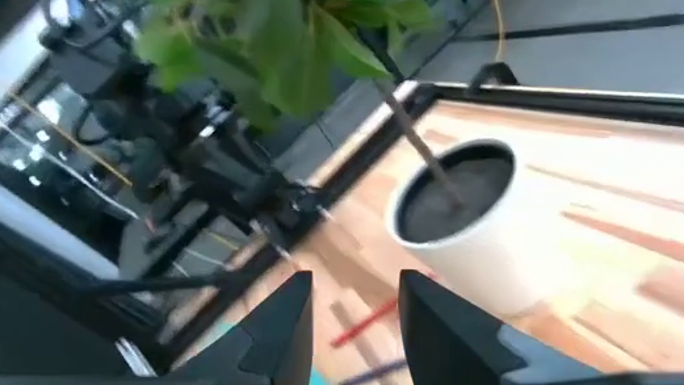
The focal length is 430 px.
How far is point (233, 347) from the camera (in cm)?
6.5
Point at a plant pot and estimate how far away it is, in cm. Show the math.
Location: (479, 242)
Opposite edges: (431, 268), (538, 196)
Size in pixels = √((538 - 431)² + (268 - 196)²) = 129 px
True size ≈ 10.7 cm
Distance from the camera = focal length · true size / size in pixels = 430 · 10.7 / 129 = 35.7 cm
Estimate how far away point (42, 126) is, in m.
3.347
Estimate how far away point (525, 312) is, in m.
0.410
